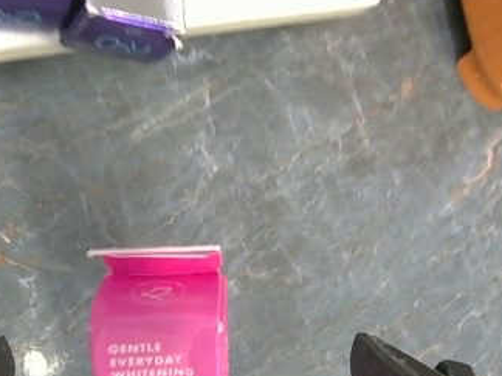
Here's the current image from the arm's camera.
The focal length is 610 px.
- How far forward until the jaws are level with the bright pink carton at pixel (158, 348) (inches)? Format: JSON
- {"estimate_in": 0.7}
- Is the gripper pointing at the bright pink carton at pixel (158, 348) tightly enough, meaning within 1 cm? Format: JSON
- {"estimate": false}
